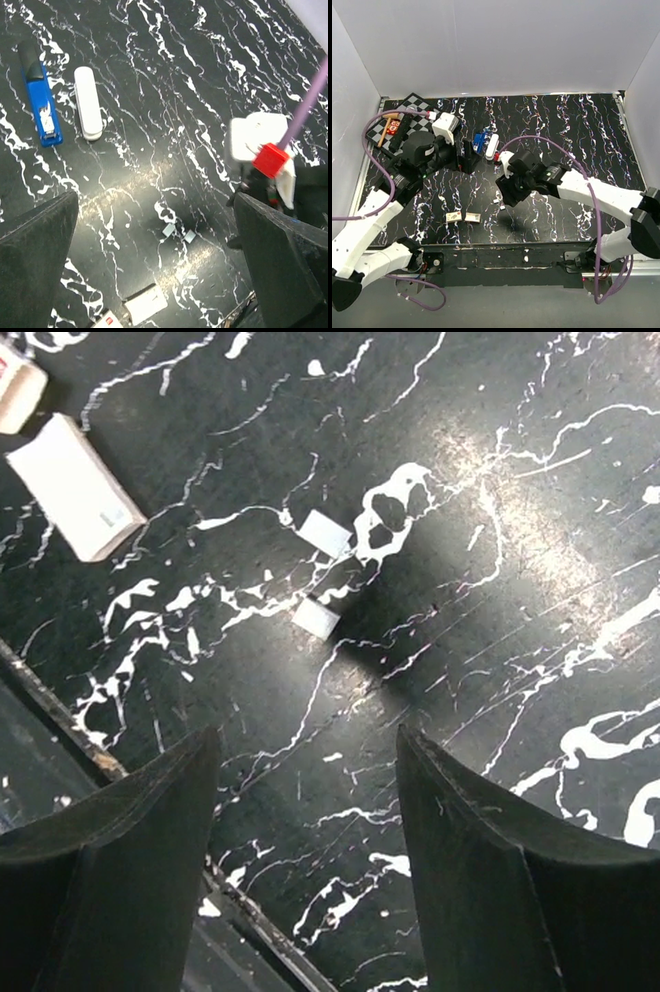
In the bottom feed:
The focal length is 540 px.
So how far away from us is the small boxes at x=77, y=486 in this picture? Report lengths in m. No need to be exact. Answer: around 0.22 m
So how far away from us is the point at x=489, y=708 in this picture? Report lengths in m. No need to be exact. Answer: around 0.23 m
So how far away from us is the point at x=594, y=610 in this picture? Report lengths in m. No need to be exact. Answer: around 0.22 m
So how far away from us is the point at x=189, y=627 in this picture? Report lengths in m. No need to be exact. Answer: around 0.25 m
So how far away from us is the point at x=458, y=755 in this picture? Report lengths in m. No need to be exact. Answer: around 0.24 m
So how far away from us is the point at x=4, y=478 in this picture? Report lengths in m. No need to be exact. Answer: around 0.24 m
